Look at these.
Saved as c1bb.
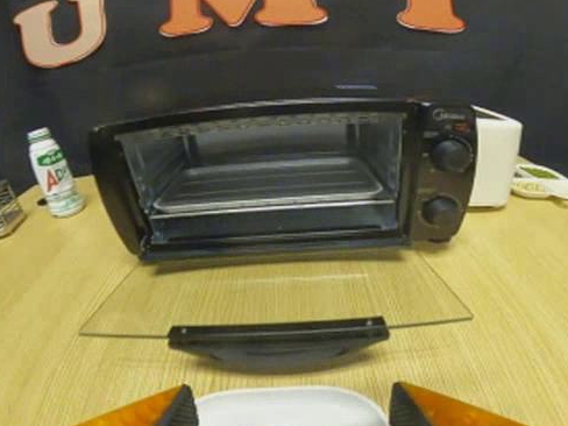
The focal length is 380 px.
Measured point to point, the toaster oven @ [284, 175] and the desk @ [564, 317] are 37.0 cm apart.
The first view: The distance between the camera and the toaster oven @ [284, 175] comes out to 48.2 cm.
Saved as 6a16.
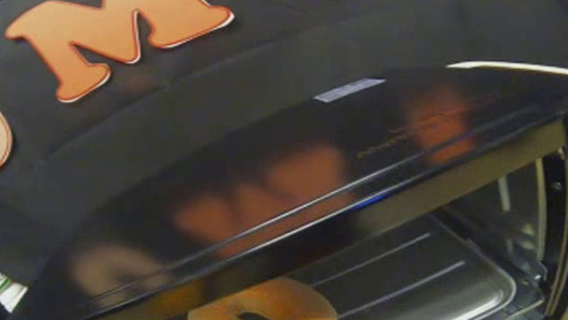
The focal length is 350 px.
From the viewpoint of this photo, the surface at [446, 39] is 68.7 cm away.
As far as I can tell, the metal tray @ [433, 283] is 19.2 cm from the camera.
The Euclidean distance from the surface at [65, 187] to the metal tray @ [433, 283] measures 82.4 cm.
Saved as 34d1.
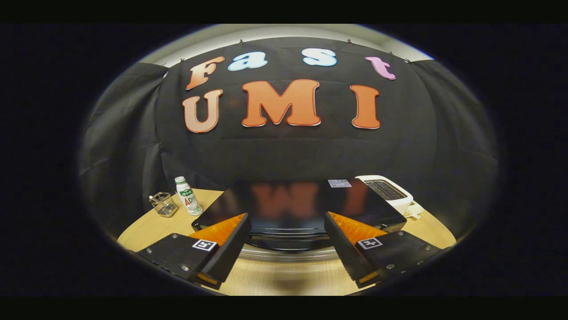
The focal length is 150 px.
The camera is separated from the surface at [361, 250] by 6.7 cm.
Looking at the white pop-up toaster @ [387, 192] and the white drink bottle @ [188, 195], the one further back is the white drink bottle.
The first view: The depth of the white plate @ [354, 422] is 20.0 cm.
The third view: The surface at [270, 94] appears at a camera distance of 66.8 cm.
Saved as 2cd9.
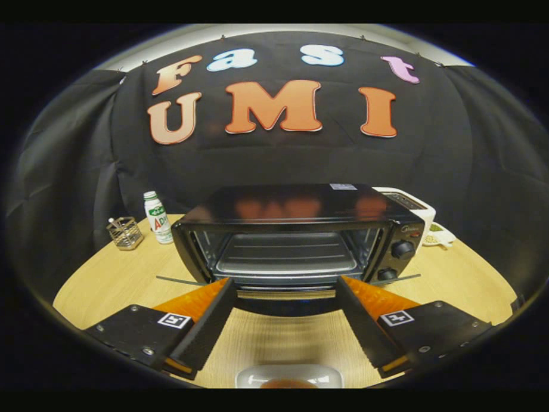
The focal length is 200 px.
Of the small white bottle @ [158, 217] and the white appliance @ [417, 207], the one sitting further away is the small white bottle.
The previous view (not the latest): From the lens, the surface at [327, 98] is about 64.8 cm away.
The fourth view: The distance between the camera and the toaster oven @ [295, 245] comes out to 39.5 cm.
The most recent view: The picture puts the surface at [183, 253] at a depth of 27.5 cm.
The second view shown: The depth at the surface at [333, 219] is 10.2 cm.
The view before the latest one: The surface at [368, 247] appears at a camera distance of 6.5 cm.
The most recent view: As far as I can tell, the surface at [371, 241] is 27.0 cm from the camera.
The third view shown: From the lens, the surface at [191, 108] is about 72.6 cm away.
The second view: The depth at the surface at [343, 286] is 22.6 cm.
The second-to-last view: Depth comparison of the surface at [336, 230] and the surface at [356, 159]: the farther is the surface at [356, 159].
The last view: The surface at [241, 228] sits 24.6 cm from the camera.
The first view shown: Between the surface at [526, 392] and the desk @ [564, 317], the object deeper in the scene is the desk @ [564, 317].
